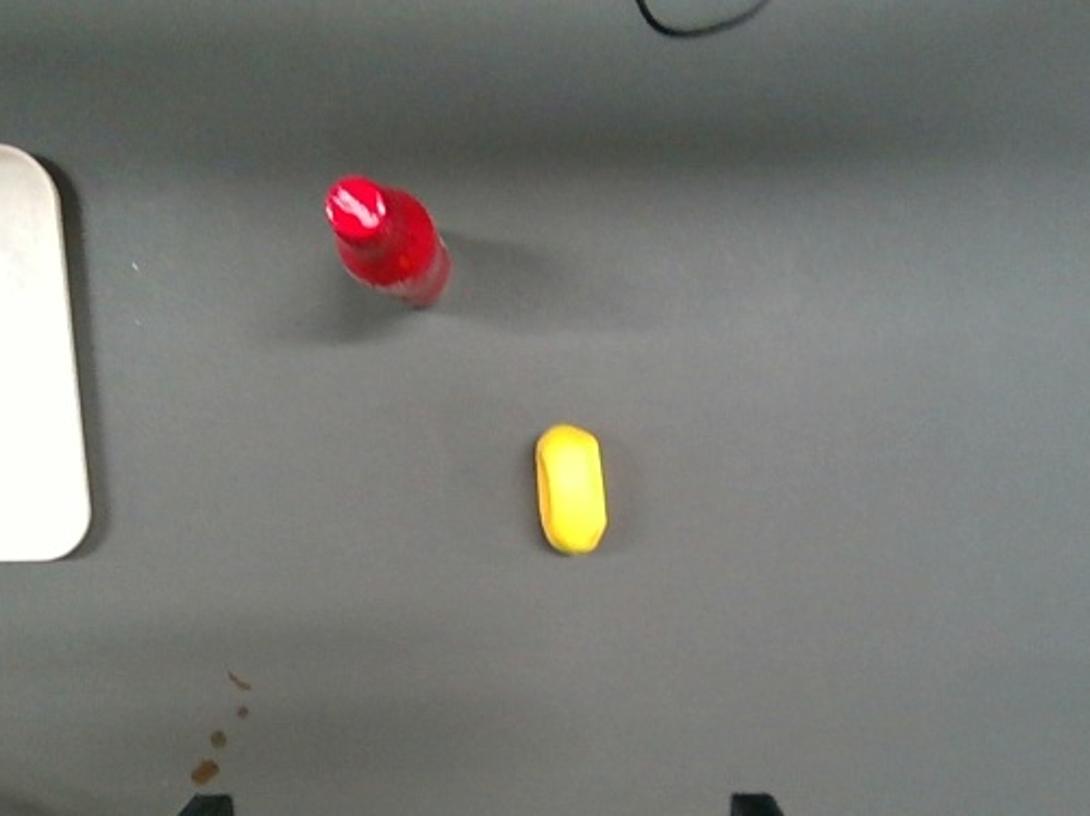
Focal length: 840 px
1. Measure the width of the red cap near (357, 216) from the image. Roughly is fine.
1 inch
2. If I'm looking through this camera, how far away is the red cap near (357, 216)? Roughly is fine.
14 inches
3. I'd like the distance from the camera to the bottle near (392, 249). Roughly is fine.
16 inches
